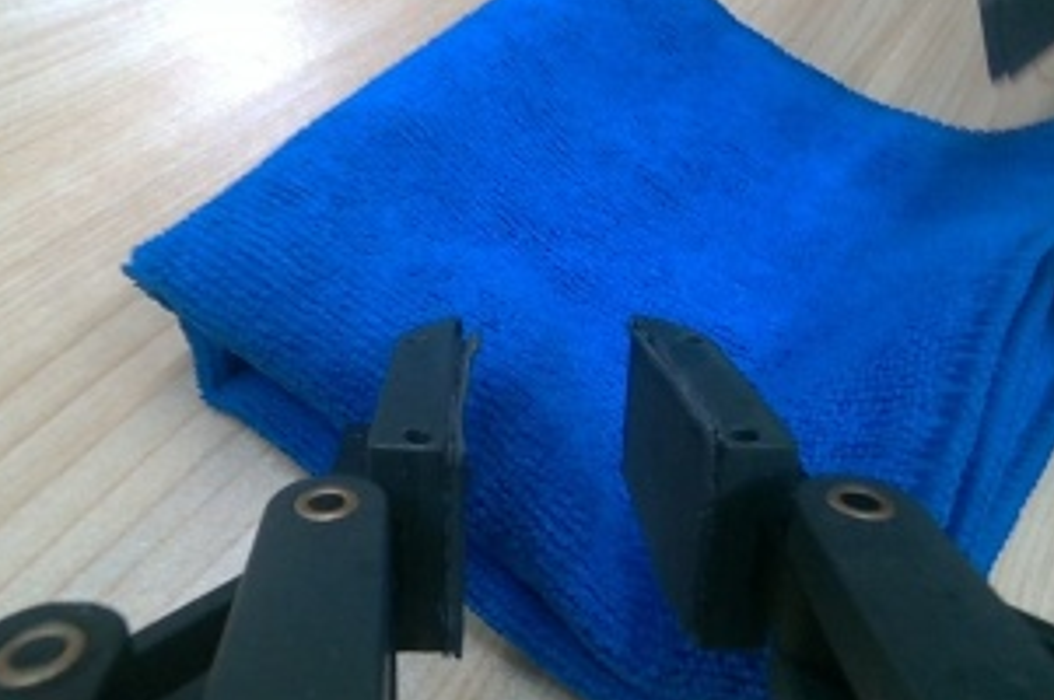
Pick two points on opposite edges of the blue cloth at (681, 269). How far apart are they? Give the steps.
Physical size: about 14.2 cm
Endpoints: (412, 56), (1007, 528)
Size in the image = sqrt((1007 - 412)^2 + (528 - 56)^2) = 759 px
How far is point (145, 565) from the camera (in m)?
0.13
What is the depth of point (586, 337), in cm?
12.7
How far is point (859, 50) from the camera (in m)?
0.22
